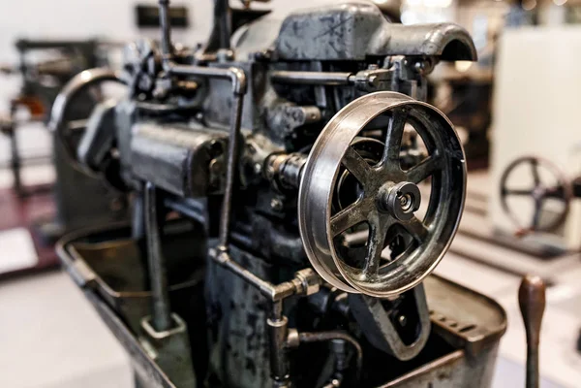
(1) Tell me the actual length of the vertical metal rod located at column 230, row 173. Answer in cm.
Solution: 24.3
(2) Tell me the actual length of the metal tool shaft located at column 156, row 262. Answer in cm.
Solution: 27.1
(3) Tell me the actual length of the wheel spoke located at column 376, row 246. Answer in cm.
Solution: 8.5
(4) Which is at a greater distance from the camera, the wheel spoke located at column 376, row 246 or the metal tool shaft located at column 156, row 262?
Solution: metal tool shaft
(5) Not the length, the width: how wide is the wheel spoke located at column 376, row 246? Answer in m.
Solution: 0.022
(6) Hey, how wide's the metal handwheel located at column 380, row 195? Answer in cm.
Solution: 27.7
